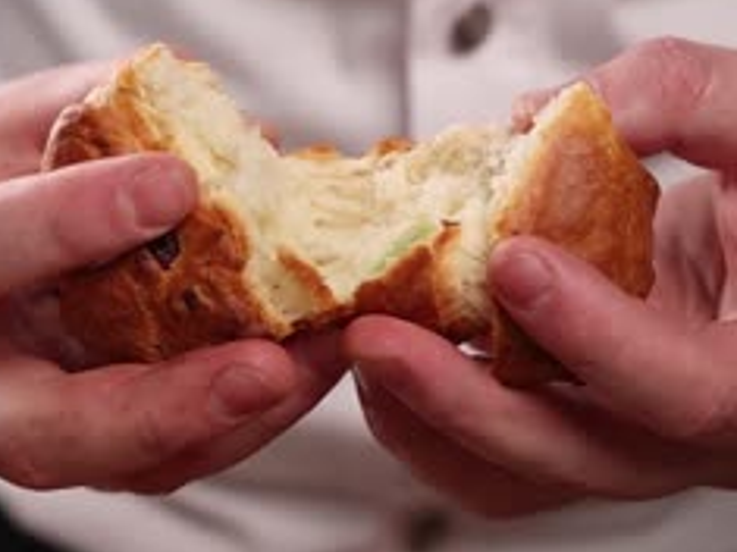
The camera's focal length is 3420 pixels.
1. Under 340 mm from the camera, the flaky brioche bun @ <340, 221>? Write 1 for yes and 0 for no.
0
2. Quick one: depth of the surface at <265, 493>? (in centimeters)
It's roughly 89.7 cm from the lens.
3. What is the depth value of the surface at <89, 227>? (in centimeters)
The camera is 66.0 cm from the surface at <89, 227>.
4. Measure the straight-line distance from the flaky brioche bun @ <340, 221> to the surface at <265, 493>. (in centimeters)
Looks like 20.5 cm.
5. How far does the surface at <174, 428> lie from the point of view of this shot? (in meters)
That's 0.678 m.
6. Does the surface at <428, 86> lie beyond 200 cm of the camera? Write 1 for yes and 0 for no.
0
